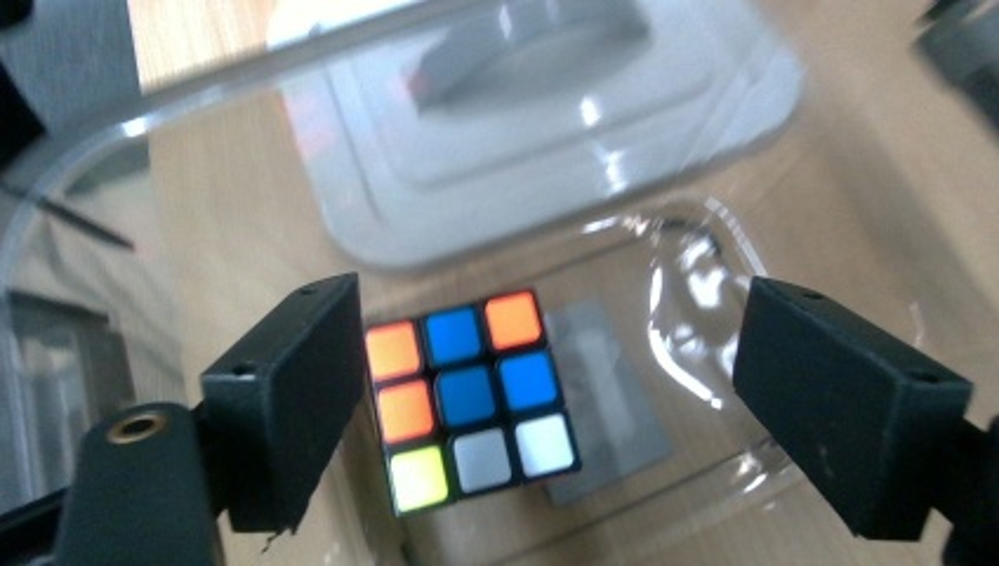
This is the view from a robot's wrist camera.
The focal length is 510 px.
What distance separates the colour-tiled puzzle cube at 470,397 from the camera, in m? 0.162 m.
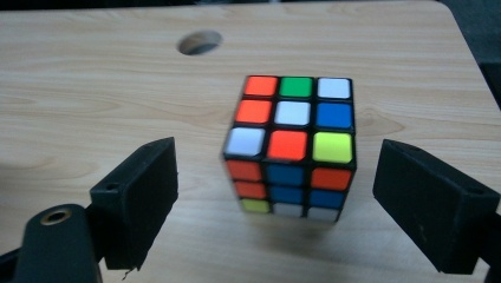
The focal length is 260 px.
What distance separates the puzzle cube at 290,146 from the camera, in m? 0.108 m.
